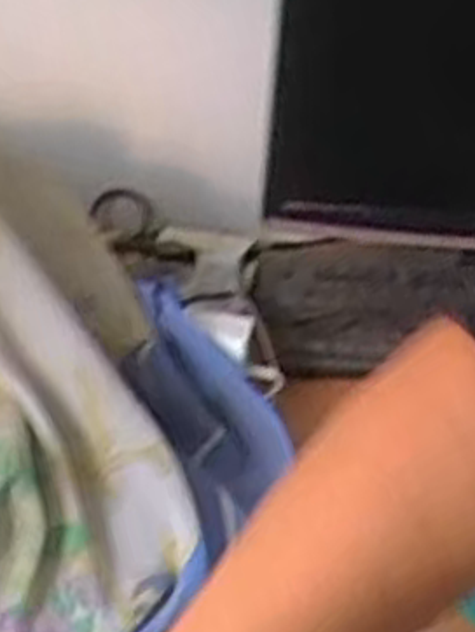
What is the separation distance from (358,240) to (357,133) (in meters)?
0.105

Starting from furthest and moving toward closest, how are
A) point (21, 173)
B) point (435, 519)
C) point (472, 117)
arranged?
point (472, 117)
point (21, 173)
point (435, 519)

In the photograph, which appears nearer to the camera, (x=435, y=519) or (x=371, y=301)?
(x=435, y=519)

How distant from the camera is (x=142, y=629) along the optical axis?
0.737m

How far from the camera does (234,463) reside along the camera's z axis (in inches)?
35.06

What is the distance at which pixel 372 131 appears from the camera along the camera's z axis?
101.5 cm

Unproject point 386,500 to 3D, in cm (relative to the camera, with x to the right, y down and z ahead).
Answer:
(4.5, 5.5, 35.6)

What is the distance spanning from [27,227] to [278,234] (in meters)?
0.321

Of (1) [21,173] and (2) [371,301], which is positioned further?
(2) [371,301]

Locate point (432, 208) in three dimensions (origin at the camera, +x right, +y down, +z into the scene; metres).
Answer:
(0.169, -0.093, 1.047)

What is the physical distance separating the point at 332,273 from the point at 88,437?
1.205ft

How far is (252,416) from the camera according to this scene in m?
0.903

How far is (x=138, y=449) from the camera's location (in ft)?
2.596

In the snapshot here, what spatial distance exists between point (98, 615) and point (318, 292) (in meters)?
0.413

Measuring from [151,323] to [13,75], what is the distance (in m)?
0.359

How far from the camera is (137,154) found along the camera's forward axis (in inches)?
47.84

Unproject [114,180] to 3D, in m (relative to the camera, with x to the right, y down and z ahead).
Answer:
(-0.117, -0.128, 1.188)

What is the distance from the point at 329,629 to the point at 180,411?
1.706ft

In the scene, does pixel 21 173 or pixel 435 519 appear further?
pixel 21 173

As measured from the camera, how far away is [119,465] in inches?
30.88

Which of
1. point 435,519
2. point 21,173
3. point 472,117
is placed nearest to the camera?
point 435,519

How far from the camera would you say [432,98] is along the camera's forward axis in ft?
3.281

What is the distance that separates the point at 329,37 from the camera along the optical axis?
99.7cm
